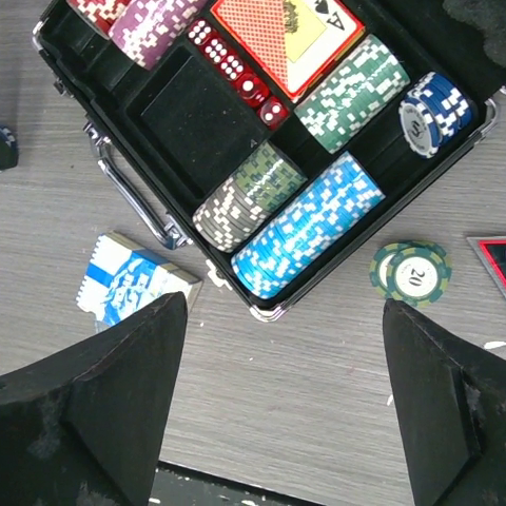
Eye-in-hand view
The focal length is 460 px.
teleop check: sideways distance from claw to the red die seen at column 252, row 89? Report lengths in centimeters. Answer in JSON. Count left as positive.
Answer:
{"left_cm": 2.4}
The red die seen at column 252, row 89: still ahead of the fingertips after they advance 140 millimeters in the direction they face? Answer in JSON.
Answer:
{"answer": true}
